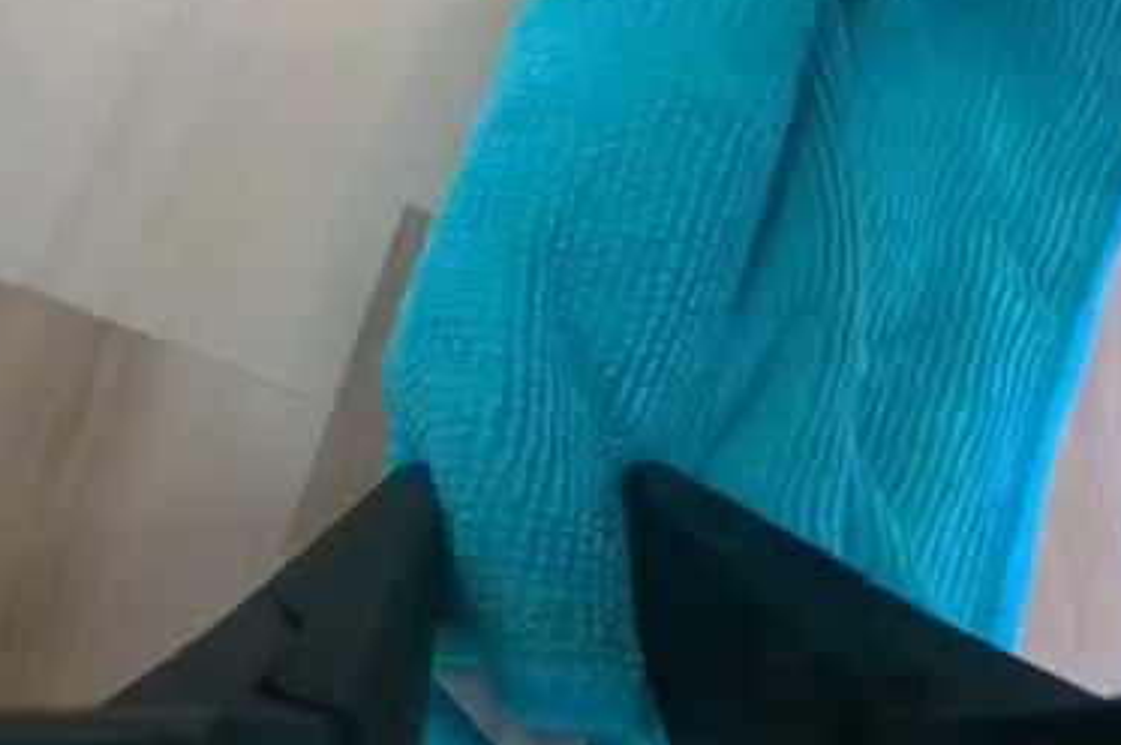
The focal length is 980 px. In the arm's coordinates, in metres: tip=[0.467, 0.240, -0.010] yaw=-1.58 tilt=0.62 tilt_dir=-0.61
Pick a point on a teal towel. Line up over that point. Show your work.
Teal towel: at (518, 464)
Going straight down, the gripper lands at: (526, 497)
Offset right in the picture ≈ -0.008 m
Offset up in the picture ≈ 0.004 m
Picture right, in the arm's axes = (cos(yaw), sin(yaw)) = (cos(-1.58), sin(-1.58)) = (-0.009, -1.000)
Picture up, in the arm's axes = (-sin(yaw), cos(yaw)) = (1.000, -0.009)
Move = offset right × picture right + offset up × picture up = -0.008 × (-0.009, -1.000) + 0.004 × (1.000, -0.009) = (0.004, 0.008) m
New position = tip + move = (0.467, 0.240) + (0.004, 0.008) = (0.471, 0.248) m
Length of the move = √(0.004² + 0.008²) = 0.009 m
Lined up before moving (within 0.02 m)? 0.009 < 0.02, so yes
